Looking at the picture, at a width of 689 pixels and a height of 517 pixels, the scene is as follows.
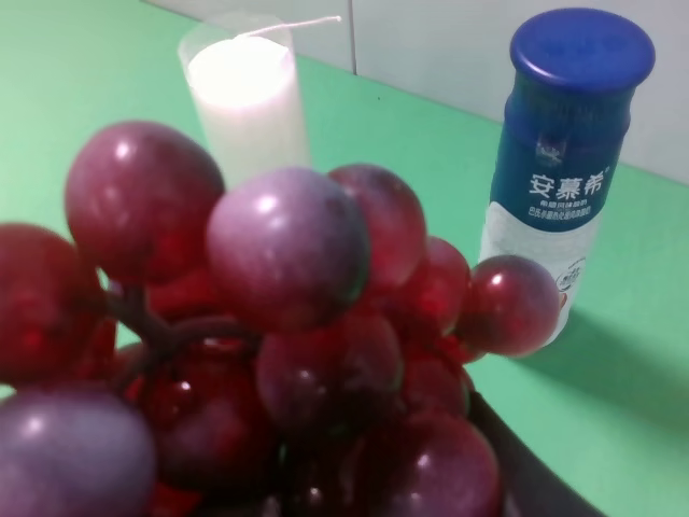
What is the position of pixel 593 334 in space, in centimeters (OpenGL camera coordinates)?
(13.8, -3.9, -35.8)

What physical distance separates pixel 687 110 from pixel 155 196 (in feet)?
1.309

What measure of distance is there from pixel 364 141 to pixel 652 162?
0.637 ft

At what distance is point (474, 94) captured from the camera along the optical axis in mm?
468

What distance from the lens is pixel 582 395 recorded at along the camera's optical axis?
334 mm

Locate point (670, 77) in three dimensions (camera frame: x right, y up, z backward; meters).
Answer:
(0.194, 0.110, -0.387)

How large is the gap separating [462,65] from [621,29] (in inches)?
9.00

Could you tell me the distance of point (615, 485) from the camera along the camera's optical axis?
116mm

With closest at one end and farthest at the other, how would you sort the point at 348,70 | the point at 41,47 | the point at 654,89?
the point at 654,89 < the point at 348,70 < the point at 41,47

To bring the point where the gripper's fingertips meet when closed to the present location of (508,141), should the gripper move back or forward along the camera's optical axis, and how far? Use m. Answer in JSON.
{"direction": "forward", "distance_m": 0.139}

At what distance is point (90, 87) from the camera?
53.1 centimetres

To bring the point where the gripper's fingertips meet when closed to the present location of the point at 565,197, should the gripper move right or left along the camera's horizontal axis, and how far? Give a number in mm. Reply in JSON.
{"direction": "right", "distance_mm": 84}

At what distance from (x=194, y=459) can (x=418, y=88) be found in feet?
1.446

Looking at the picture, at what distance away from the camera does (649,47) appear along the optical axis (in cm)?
22.8

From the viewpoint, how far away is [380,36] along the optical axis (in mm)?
479

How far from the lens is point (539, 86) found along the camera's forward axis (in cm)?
22.9

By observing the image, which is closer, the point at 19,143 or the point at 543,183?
the point at 543,183

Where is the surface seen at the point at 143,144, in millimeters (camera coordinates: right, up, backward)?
(-26, 15, -85)

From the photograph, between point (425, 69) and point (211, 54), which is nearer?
point (211, 54)

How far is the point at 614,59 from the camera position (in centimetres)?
22.5

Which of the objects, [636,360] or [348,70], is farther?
[348,70]

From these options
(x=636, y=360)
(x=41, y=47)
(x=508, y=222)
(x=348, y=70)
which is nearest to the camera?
(x=508, y=222)

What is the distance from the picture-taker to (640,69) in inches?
8.71

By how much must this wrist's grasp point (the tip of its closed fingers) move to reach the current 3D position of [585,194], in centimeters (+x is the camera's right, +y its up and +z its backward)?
(9.1, 5.8, -13.8)

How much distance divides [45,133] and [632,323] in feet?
1.405

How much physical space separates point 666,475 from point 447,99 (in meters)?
0.418

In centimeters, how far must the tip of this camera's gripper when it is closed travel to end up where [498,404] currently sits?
23.0
